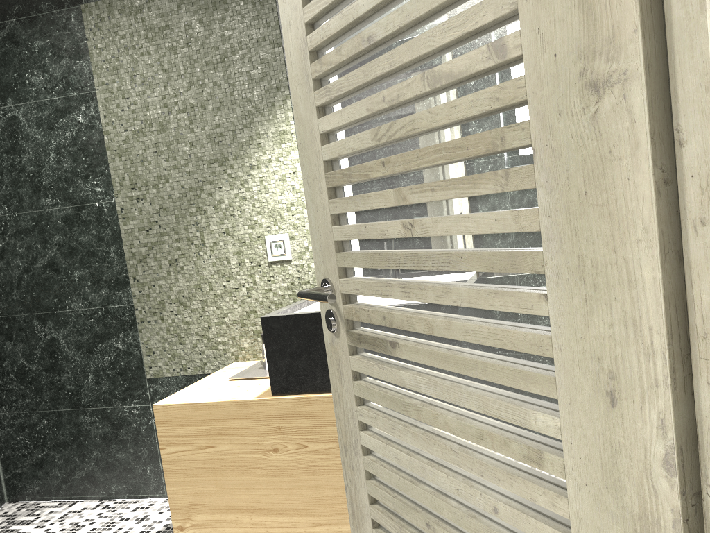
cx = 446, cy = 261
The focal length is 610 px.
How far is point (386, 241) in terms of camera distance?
1.33 m

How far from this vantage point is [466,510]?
1218mm

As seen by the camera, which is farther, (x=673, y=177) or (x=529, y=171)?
(x=529, y=171)

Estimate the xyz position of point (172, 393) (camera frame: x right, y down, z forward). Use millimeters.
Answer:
(-1454, 696, 3219)

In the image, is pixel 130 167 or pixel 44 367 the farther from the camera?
pixel 44 367

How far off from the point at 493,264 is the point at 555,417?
26cm

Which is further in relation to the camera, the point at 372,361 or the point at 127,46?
the point at 127,46

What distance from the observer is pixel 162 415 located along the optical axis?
2.50 meters

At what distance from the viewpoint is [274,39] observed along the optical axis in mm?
2891

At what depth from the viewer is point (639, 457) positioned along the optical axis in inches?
32.6

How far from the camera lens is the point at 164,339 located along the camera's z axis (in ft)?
10.5

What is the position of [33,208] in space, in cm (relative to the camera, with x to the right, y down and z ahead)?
(-221, -29, 325)

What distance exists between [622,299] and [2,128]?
3.63 m

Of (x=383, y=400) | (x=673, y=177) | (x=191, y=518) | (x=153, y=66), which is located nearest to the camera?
(x=673, y=177)

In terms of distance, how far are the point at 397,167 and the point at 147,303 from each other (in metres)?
2.49

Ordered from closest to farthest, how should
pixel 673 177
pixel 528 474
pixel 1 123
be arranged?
pixel 673 177 → pixel 528 474 → pixel 1 123

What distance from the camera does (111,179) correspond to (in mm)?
3135

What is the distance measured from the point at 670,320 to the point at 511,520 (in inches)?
20.7

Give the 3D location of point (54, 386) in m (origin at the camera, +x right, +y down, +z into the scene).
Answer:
(-2.17, 0.69, 3.35)

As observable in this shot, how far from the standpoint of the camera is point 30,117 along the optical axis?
3.19 m

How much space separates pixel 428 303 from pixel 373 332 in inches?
10.5

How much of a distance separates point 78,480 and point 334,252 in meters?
2.88

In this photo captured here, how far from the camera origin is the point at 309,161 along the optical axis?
1549 millimetres
